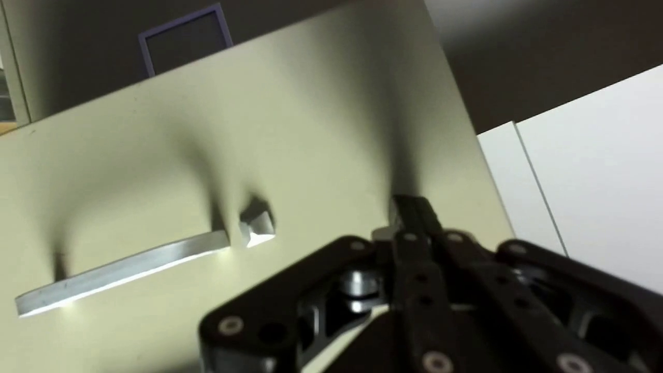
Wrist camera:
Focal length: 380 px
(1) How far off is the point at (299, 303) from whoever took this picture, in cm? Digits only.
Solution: 9.5
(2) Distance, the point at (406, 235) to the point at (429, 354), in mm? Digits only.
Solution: 59
